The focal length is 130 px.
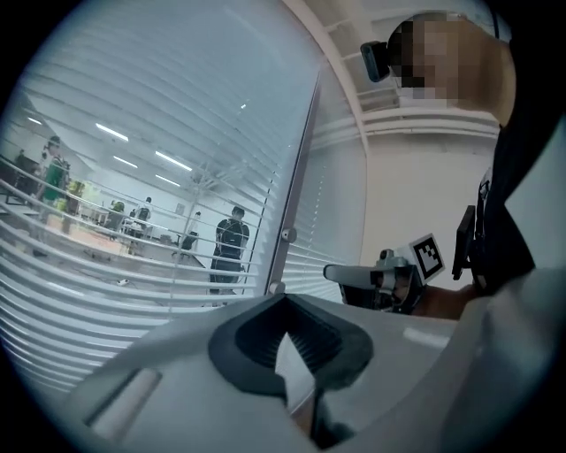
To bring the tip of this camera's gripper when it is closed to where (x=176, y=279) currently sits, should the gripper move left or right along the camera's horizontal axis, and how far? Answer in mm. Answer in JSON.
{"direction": "left", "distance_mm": 162}

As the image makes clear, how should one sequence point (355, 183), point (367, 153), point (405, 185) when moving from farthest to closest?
1. point (367, 153)
2. point (405, 185)
3. point (355, 183)

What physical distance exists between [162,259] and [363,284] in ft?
0.907

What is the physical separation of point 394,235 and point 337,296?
0.852m

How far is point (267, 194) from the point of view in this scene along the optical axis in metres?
0.269

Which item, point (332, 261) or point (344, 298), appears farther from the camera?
point (332, 261)

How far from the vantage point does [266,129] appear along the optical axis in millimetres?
255

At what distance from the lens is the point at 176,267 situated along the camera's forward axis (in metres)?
0.153

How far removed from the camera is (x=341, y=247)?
670mm

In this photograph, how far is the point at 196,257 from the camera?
17.7 cm

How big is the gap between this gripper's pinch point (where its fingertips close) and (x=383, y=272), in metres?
0.143

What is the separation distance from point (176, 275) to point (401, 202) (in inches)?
65.85

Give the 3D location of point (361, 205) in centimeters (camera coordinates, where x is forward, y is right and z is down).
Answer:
(102.8, 64.2, -17.1)

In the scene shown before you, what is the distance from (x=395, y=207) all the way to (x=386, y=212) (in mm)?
125

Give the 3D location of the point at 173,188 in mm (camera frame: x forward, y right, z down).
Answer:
(147, -151, -52)

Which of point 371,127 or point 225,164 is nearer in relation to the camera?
point 225,164

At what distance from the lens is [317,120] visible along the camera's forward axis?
412mm

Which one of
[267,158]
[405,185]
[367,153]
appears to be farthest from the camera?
[367,153]

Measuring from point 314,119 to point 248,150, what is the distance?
300 millimetres

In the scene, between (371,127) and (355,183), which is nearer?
(355,183)

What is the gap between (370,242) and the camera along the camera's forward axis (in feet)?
3.677

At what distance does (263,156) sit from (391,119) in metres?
2.052

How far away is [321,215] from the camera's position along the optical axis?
18.79 inches

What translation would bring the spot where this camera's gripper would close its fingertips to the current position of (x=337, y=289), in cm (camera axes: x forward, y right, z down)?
(58.2, 29.2, 31.2)

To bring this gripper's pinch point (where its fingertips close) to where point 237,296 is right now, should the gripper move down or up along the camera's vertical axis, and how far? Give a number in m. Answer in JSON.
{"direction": "down", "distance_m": 0.078}

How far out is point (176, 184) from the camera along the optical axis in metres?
0.149

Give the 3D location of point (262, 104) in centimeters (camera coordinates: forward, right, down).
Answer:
(23.7, -5.1, -27.3)
